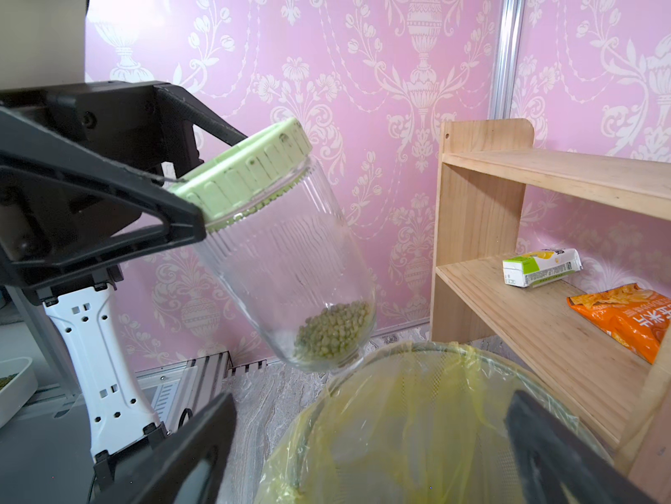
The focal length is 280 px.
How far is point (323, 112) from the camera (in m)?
0.597
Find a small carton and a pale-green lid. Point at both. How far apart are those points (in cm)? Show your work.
Small carton: at (541, 266), depth ≈ 49.7 cm
Pale-green lid: at (228, 181), depth ≈ 11.6 cm
Gap in the image plane ≈ 36.8 cm
Depth gap = 49.7 − 11.6 = 38.1 cm
Straight-line distance = √(gap in the image plane² + depth gap²) = √(36.8² + 38.1²) = 53.0 cm
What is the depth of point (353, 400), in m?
0.276
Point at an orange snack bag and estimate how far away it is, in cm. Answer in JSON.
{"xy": [631, 312], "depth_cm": 36.7}
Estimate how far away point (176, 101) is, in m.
0.178
